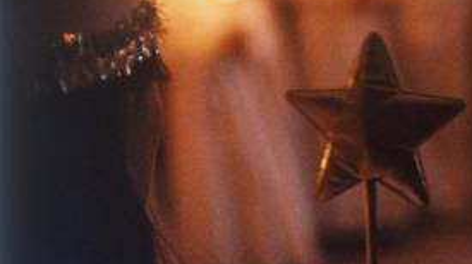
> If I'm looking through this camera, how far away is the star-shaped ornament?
The distance between the lens and the star-shaped ornament is 0.692 m.
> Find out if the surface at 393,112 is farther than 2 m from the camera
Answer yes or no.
No
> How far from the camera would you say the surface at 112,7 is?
The camera depth at the surface at 112,7 is 0.662 m.
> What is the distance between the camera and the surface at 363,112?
The surface at 363,112 has a depth from the camera of 0.689 m.
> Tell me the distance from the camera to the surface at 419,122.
The surface at 419,122 appears at a camera distance of 0.695 m.
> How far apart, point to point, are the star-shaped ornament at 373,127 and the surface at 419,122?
The real-world distance between the star-shaped ornament at 373,127 and the surface at 419,122 is approximately 0.030 m.
